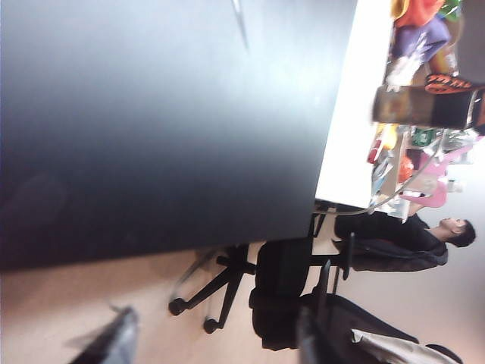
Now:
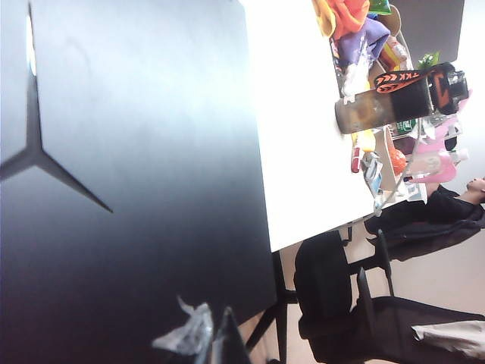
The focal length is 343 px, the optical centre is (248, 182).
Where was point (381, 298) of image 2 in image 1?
[333, 295]
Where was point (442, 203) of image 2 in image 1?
[413, 230]
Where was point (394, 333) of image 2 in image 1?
[334, 328]
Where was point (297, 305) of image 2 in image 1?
[253, 276]
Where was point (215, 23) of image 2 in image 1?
out of view
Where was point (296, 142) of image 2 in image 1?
[343, 103]
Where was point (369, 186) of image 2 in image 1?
[372, 183]
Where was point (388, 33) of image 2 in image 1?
[446, 40]
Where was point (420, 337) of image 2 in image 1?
[357, 341]
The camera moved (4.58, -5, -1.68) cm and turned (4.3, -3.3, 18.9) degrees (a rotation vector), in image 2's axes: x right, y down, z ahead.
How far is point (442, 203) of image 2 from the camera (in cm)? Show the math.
Same point in image 1: (413, 230)
Lens distortion: small
Corrected for the turn = (413, 230) rotated by (-4.3, 3.3, -18.9) degrees = (450, 196)
Shift in x = 450 - 442 = 8 px, too small to triangulate
Depth: about 268.4 cm
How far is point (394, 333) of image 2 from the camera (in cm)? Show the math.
Same point in image 1: (334, 328)
Lens distortion: small
Corrected for the turn = (334, 328) rotated by (-4.3, 3.3, -18.9) degrees = (408, 321)
Shift in x = 408 - 394 = 14 px
Pixels from centre = 408 - 248 = 160 px
Depth = (focal length * move right - pixels from centre * move ahead) / shift = (343 * 4.58 - 160 * (-1.68)) / 14 = (1570.94 - (-268.8)) / 14 = 1839.74 / 14 = 131.4 cm
